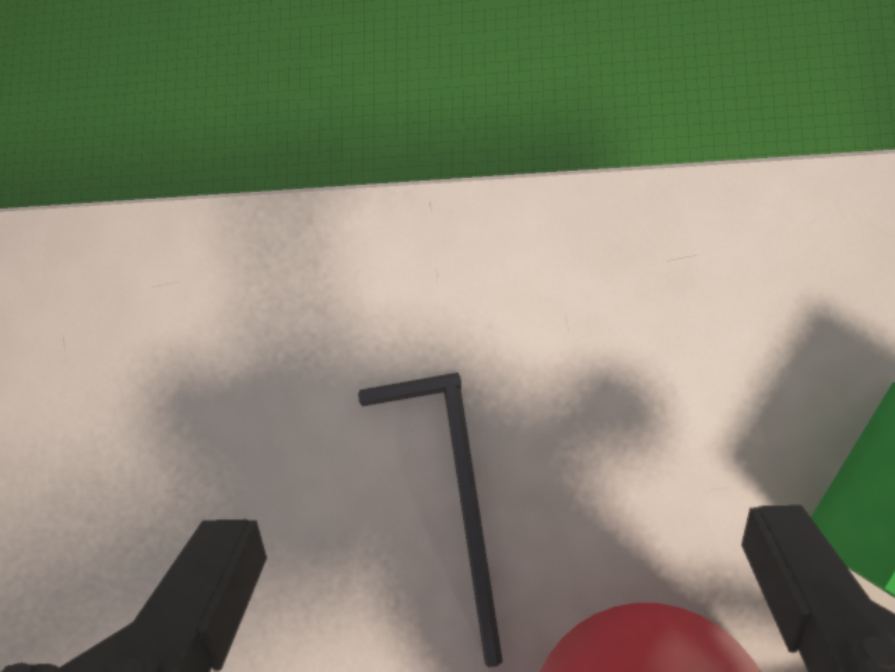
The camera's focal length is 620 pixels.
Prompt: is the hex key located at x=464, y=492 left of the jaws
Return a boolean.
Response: true

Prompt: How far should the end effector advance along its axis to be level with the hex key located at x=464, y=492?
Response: about 5.5 centimetres

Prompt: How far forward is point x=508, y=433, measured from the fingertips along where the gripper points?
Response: about 6.7 centimetres

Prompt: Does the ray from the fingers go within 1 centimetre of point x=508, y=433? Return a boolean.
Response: false

